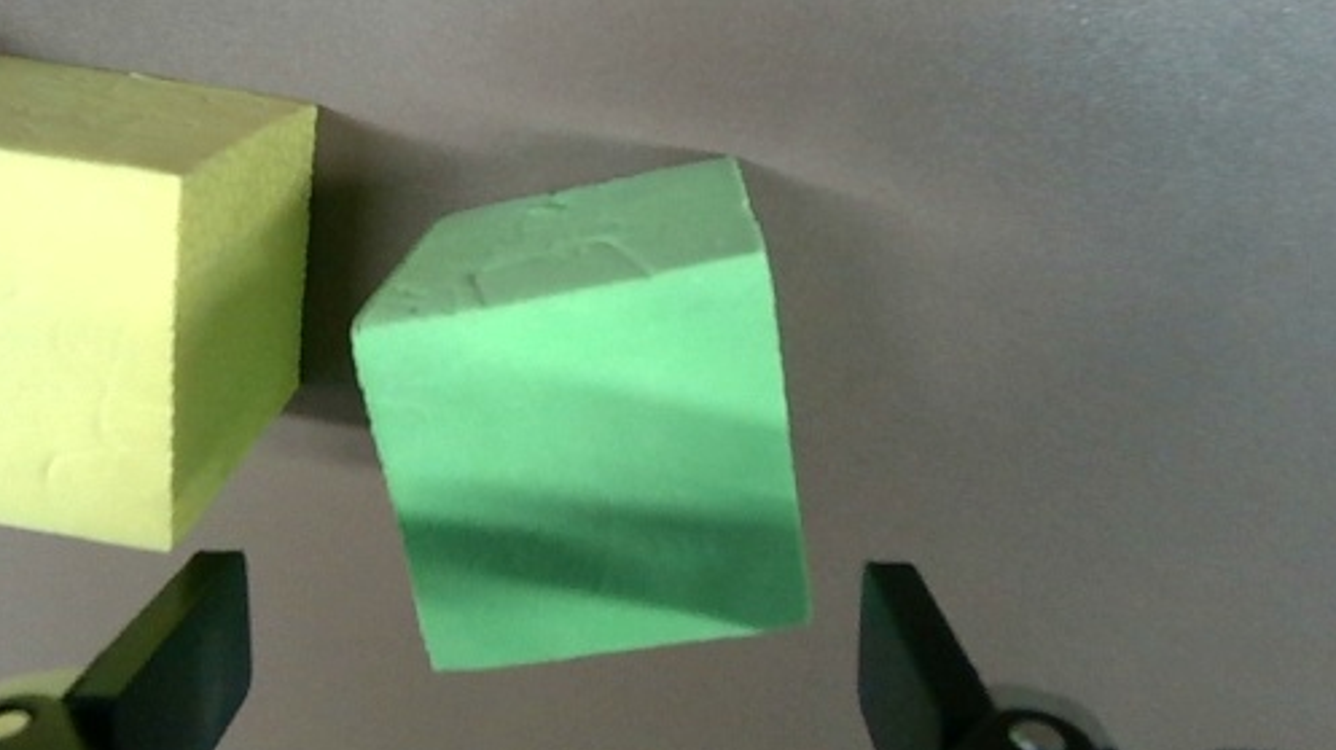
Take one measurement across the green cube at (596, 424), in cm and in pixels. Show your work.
Physical size: about 5.9 cm
Edges: (382, 467), (783, 387)
Size in the image = sqrt((783 - 382)^2 + (467 - 387)^2) = 409 px
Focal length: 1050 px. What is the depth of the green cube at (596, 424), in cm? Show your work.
Distance from the camera = focal length * physical size / size in the image = 1050 * 5.9 / 409 = 15.1 cm
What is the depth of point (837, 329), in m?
0.21
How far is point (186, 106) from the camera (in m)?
0.18
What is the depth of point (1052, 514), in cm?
22.0
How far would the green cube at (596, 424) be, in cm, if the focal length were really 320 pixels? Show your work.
Distance from the camera = focal length * physical size / size in the image = 320 * 5.9 / 409 = 4.6 cm
